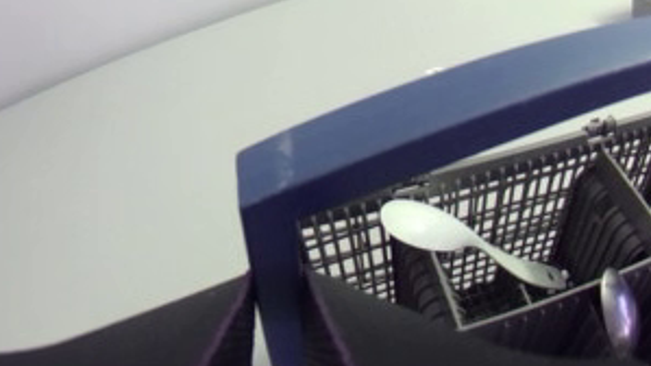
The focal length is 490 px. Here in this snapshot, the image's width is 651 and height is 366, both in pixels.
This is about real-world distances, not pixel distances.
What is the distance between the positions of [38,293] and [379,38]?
42.1cm

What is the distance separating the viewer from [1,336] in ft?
1.023

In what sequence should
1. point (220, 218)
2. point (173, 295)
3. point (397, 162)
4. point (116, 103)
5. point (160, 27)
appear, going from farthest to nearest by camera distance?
point (160, 27) > point (116, 103) > point (220, 218) > point (173, 295) > point (397, 162)

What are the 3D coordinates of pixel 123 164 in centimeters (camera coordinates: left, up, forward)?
(19.0, 1.7, 43.8)

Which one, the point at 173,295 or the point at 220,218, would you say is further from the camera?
the point at 220,218

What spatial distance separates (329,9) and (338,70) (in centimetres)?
14.4

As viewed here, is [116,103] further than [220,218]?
Yes

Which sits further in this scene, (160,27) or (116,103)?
(160,27)

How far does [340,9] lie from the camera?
0.586 meters

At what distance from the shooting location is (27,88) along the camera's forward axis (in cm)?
58.2

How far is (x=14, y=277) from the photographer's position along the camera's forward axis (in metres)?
0.354

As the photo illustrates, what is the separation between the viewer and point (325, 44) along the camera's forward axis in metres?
0.528

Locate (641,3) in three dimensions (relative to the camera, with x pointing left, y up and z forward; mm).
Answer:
(-359, 193, 445)

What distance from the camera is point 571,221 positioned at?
25.8 cm

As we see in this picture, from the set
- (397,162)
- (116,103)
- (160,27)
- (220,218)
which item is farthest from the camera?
(160,27)

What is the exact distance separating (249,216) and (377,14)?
1.699 feet

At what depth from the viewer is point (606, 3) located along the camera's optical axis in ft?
1.703

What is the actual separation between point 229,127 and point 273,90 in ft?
0.209

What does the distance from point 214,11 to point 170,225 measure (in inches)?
14.42

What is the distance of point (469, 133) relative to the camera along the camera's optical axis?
9.3 centimetres

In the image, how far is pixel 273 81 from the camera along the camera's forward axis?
49.4 cm

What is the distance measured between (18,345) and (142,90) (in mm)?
323

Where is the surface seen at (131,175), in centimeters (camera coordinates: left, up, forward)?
(17.6, 0.6, 42.5)
